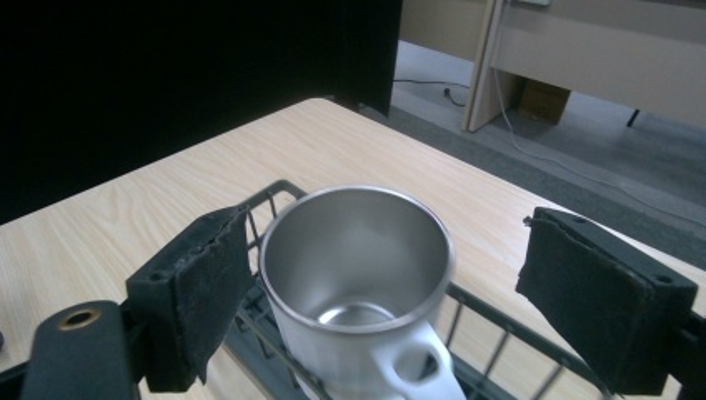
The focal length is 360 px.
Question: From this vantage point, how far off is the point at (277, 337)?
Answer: 10.3 in

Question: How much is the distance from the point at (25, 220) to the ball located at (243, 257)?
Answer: This image doesn't seem to have a ball in it.

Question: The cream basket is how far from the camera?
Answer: I can't tell, because I don't see any cream basket.

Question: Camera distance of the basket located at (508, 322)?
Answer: 7.2 in

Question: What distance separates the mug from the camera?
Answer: 8.9 in

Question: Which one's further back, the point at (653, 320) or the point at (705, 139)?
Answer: The point at (705, 139)

